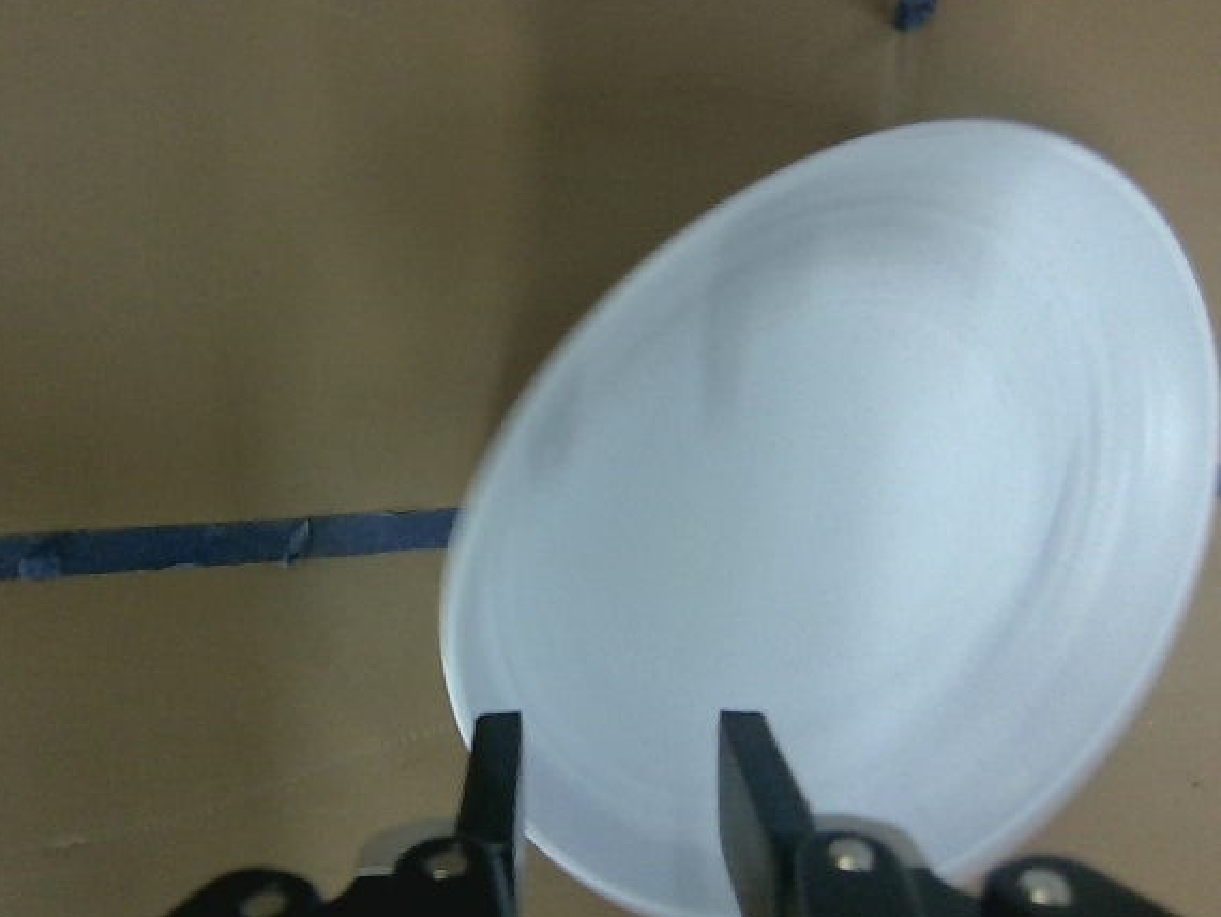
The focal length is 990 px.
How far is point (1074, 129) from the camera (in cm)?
23.9
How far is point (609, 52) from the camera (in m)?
0.204
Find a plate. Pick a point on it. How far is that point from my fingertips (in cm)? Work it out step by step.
Where the fingertips would meet: pixel (618, 776), depth ≈ 16.0 cm
Plate: pixel (862, 474), depth ≈ 24.7 cm
Forward = object depth − fingertip depth = 24.7 − 16.0 = 8.7 cm
Right of the fingertips ≈ 6.7 cm
Down from the fingertips ≈ -4.4 cm
Straight-line distance = √(forward² + right² + down²) = √(8.7² + 6.7² + (-4.4)²) = 11.8 cm
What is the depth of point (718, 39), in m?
0.209
